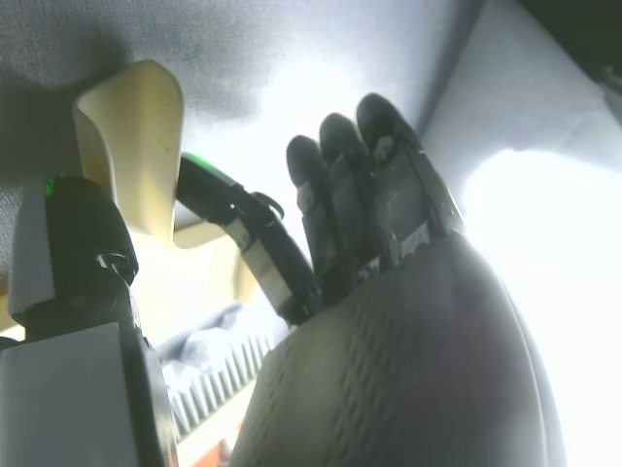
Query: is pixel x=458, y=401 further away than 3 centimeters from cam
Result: yes
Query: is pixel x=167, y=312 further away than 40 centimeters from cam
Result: no
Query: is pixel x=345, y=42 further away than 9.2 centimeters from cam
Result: yes
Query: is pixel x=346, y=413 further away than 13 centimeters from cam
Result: no
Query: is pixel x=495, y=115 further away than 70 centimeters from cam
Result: no
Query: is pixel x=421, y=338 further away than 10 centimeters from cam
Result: no
